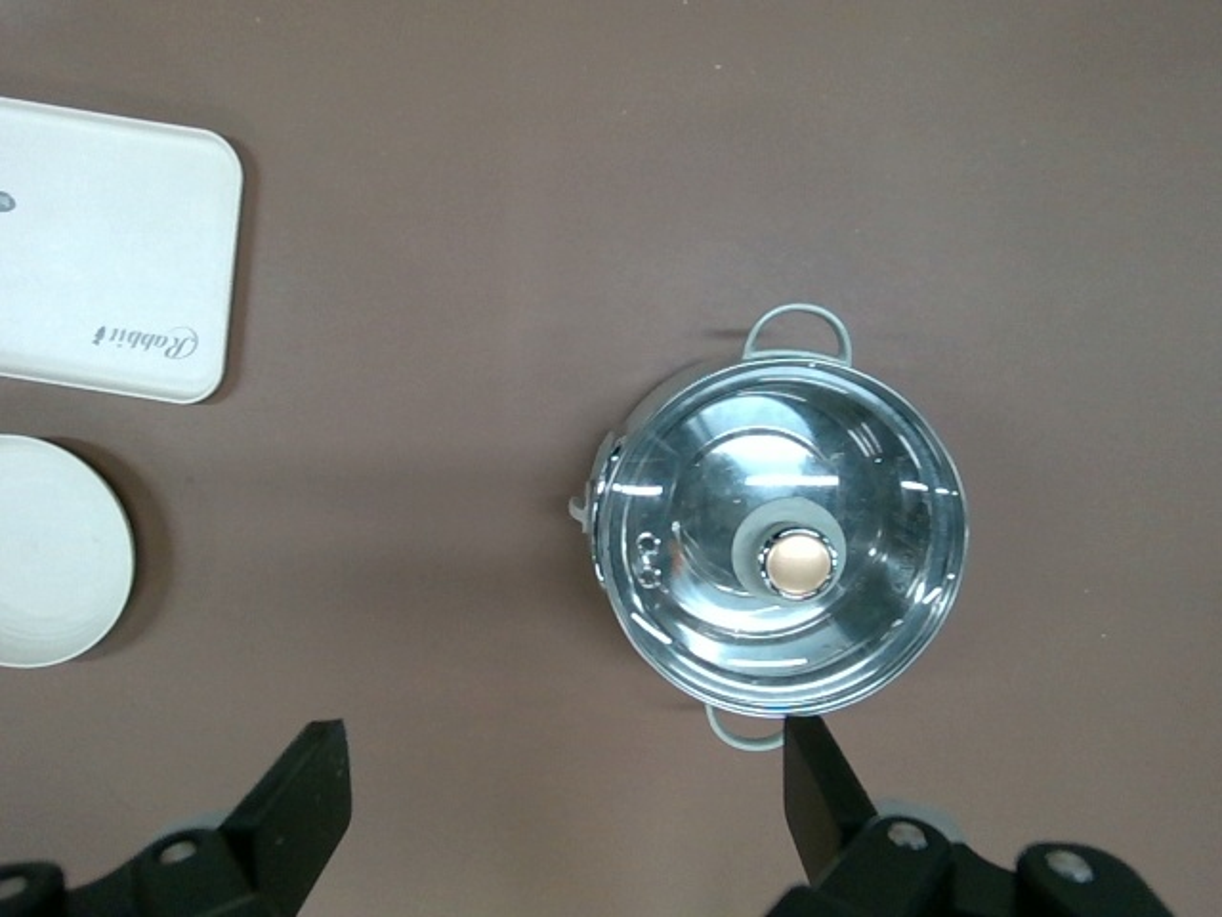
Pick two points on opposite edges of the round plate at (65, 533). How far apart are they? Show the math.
Actual span ≈ 17.8 cm
Opposite edges: (66, 451), (66, 660)
Span in the image = 660 − 451 = 209 px
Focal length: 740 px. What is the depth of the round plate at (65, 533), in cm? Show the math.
Distance from the camera = focal length × actual span / span in the image = 740 × 17.8 / 209 = 63.0 cm
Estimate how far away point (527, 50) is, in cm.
57.4
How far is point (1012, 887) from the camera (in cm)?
9.8
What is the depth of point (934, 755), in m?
0.63
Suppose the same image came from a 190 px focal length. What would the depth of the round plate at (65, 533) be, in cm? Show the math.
Distance from the camera = focal length × actual span / span in the image = 190 × 17.8 / 209 = 16.2 cm
